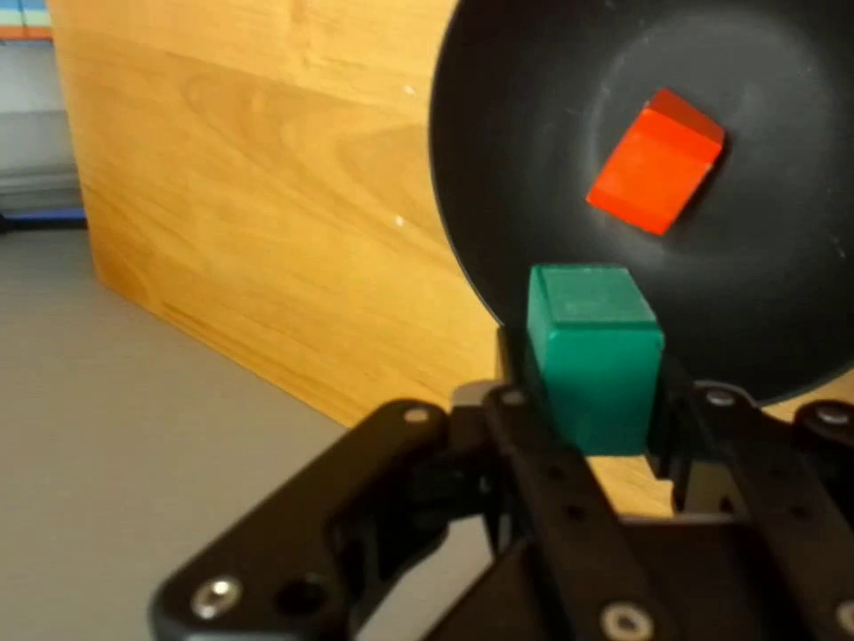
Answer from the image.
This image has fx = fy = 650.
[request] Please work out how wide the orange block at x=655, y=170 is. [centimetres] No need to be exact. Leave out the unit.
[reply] 5
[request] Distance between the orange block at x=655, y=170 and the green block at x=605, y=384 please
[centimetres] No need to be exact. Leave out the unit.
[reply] 13
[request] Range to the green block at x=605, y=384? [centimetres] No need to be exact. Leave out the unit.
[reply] 14
